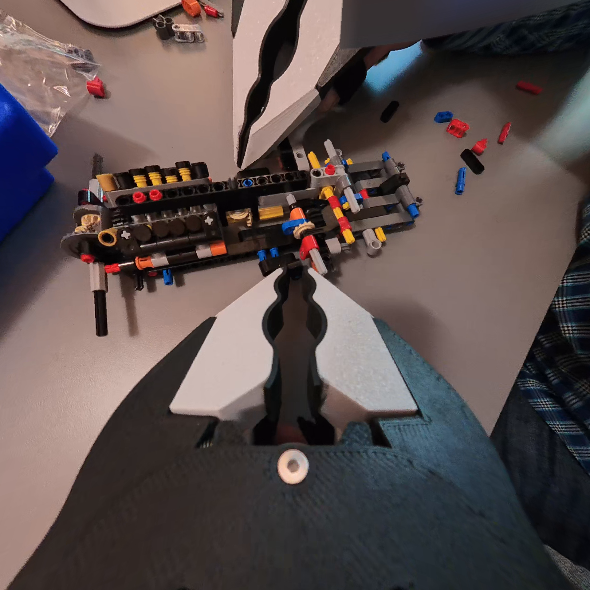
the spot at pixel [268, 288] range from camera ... 11.2 cm.
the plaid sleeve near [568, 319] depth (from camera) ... 18.3 cm.
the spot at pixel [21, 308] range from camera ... 13.7 cm.
